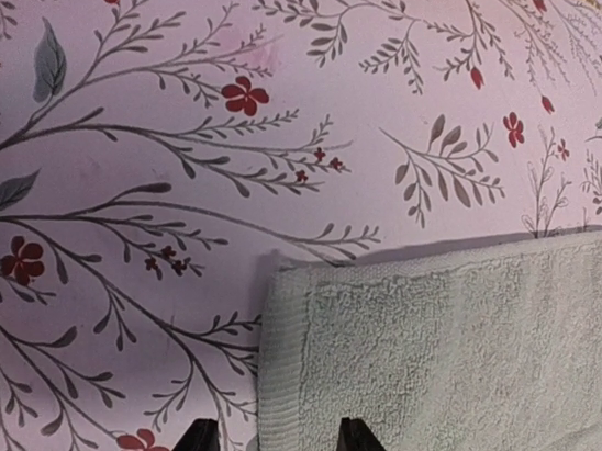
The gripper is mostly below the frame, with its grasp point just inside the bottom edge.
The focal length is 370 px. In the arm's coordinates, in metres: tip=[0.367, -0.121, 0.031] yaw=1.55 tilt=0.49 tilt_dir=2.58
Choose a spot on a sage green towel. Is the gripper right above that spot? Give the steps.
Sage green towel: pixel (482, 361)
Spot straight below the gripper: (257, 395)
Gap right in the image ≈ 0.103 m
Gap up in the image ≈ -0.003 m
Image right, in the arm's axes = (cos(yaw), sin(yaw)) = (cos(1.55), sin(1.55)) = (0.021, 1.000)
Image up, in the arm's axes = (-sin(yaw), cos(yaw)) = (-1.000, 0.021)
Move = gap right × image right + gap up × image up = 0.103 × (0.021, 1.000) + (-0.003) × (-1.000, 0.021) = (0.005, 0.103) m
New position = tip + move = (0.367, -0.121) + (0.005, 0.103) = (0.372, -0.018) m
Distance to move = √(0.005² + 0.103²) = 0.103 m
Lined up (within 0.02 m)? 0.103 ≥ 0.02, so no
